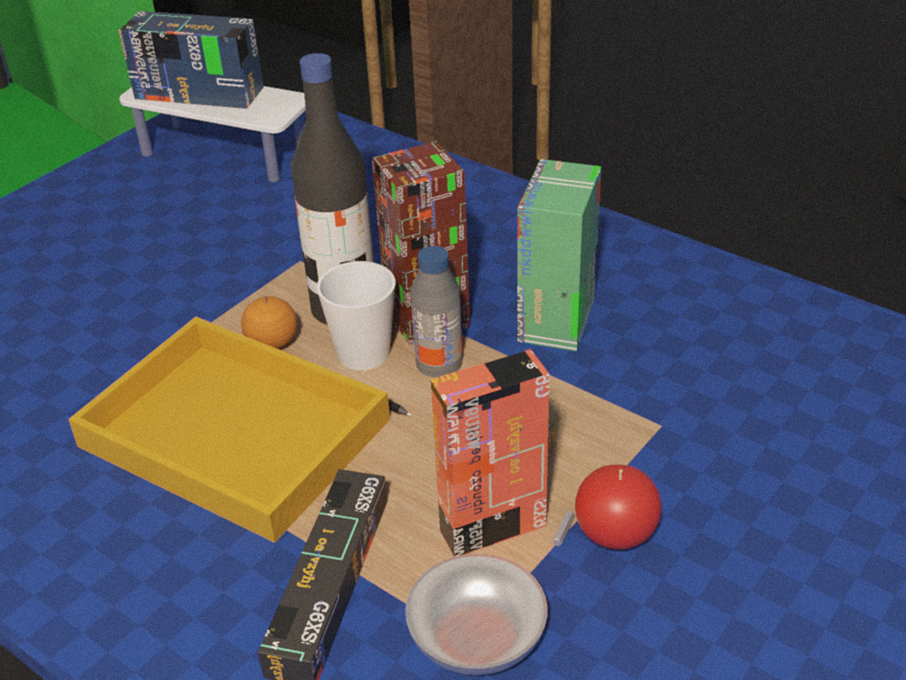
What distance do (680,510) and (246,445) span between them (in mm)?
423

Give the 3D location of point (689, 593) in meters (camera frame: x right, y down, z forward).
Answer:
(0.202, 0.216, 0.997)

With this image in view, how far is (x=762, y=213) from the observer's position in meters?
2.54

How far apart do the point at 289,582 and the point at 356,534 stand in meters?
0.07

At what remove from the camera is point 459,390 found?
933mm

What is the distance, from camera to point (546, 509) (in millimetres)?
1077

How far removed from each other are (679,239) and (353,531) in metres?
0.60

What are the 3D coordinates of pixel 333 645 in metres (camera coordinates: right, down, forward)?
(-0.099, 0.253, 0.969)

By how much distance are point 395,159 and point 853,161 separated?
1.81 metres

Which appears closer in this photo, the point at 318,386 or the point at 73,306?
the point at 318,386

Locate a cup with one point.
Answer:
(360,324)

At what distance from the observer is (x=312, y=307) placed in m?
1.30

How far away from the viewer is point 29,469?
1.14 m

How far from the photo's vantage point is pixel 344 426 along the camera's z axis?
1169 mm

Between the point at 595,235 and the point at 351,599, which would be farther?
the point at 595,235

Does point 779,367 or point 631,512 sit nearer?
point 631,512

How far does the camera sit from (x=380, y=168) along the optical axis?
1174mm

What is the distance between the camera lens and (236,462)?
44.65 inches
